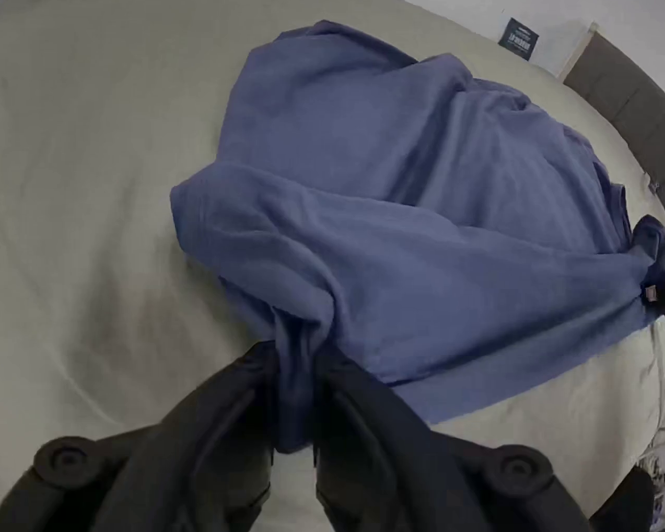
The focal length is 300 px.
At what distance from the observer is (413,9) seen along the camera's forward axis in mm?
589

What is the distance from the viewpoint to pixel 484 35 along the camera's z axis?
77.5cm

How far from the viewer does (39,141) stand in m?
0.139

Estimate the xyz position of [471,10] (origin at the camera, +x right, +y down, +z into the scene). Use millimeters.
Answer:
(522, -845, 690)

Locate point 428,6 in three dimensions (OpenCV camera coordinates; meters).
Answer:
(0.352, -0.825, 0.684)

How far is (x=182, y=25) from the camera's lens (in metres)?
0.224

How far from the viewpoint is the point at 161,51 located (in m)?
0.199

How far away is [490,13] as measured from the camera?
69.5cm

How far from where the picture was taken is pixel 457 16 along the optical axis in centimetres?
71.6

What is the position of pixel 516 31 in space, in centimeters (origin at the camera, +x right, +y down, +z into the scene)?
(74.9, -84.1, 74.7)

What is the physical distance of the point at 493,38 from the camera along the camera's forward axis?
0.785m

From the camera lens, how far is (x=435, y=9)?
696 millimetres
